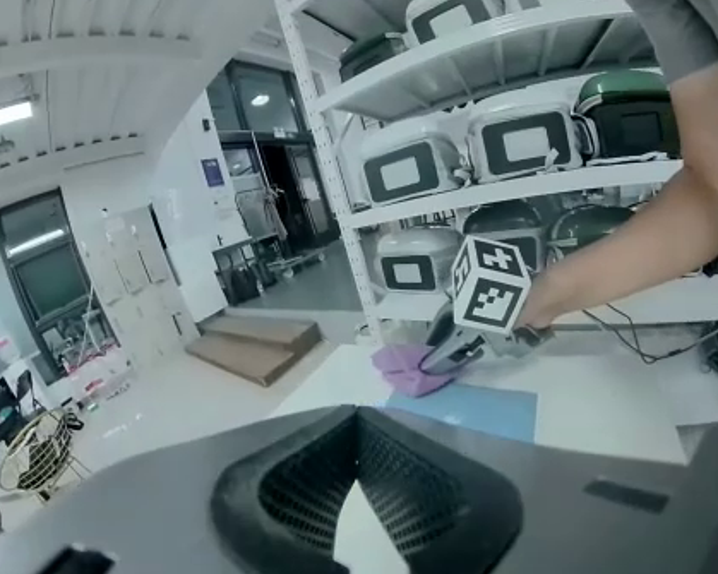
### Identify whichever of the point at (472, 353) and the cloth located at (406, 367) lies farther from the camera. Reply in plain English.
Seen from the camera, of the point at (472, 353) and the cloth located at (406, 367) the further one is the cloth located at (406, 367).

